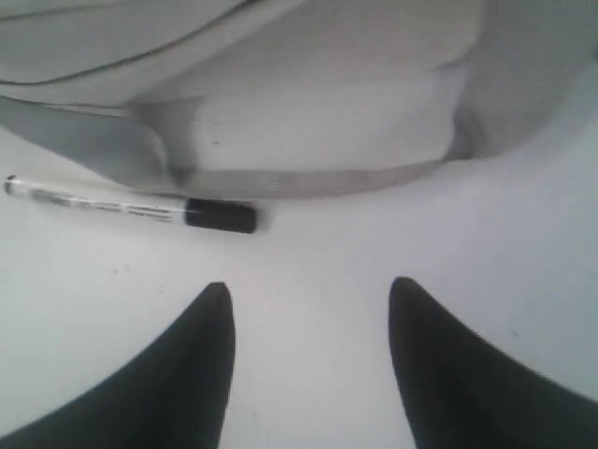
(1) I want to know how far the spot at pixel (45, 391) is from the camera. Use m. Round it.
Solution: 0.27 metres
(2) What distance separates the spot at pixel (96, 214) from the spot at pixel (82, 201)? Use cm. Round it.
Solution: 1 centimetre
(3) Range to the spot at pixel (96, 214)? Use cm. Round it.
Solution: 26 centimetres
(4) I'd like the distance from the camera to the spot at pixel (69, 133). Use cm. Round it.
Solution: 25 centimetres
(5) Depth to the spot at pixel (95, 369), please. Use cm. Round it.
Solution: 26 centimetres
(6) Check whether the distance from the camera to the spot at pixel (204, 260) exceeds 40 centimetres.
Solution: Nope
